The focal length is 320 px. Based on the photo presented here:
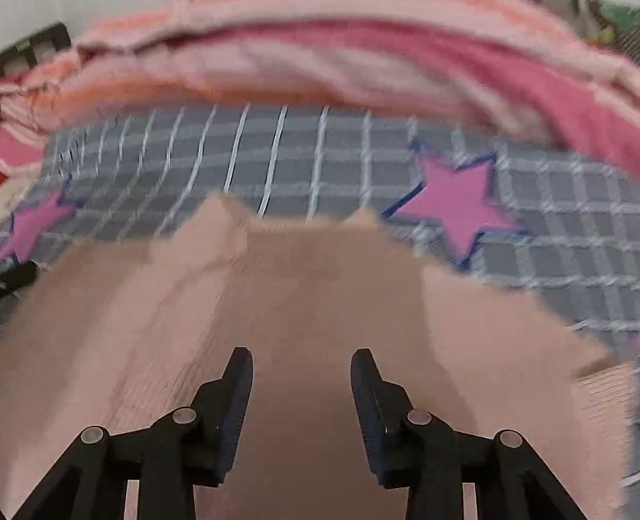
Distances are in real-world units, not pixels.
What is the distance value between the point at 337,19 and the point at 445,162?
6.93 inches

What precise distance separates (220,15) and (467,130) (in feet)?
0.952

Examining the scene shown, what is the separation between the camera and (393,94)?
11.04 inches

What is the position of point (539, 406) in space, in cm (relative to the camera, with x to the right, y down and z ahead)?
(11.4, 7.3, 12.0)

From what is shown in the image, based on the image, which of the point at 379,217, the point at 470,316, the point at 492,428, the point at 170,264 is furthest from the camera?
the point at 379,217

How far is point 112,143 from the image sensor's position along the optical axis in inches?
12.75

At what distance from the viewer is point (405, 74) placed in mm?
263

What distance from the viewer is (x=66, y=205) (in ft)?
0.942

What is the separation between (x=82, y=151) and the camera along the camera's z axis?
1.090 ft

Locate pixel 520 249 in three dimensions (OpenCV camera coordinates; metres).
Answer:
(0.156, -0.010, 0.209)

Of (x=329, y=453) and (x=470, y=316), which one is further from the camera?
(x=470, y=316)

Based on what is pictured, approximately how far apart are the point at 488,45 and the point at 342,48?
5.70 inches

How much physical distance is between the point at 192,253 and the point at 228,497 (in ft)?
0.522

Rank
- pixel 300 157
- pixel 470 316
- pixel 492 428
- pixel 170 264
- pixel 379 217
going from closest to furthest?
pixel 492 428 < pixel 470 316 < pixel 170 264 < pixel 379 217 < pixel 300 157

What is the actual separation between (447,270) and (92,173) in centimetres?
41.8

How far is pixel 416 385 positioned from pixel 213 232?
0.170 meters

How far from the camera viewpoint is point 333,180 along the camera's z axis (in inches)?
10.28

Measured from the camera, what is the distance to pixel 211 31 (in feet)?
0.936

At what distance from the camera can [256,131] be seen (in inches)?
11.54

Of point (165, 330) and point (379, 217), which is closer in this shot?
point (165, 330)

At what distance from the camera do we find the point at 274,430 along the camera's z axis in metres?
0.127

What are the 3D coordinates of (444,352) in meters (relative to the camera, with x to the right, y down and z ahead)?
(0.066, 0.047, 0.151)

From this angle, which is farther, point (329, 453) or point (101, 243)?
point (101, 243)
